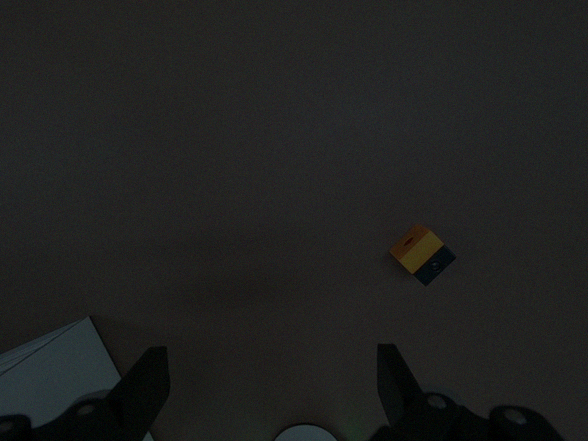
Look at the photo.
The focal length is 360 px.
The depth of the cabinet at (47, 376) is 54.5 centimeters.
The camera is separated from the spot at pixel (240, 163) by 63.5 centimeters.
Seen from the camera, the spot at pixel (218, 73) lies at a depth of 61.1 centimeters.
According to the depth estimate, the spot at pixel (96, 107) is 62.6 centimeters from the camera.
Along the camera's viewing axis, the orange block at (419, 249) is 57.6 centimeters out.
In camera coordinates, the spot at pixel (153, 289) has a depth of 67.6 centimeters.
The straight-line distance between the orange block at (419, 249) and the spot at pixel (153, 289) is 48.9 centimeters.
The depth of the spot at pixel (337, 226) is 64.9 centimeters.
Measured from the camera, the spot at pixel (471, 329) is 67.5 centimeters away.
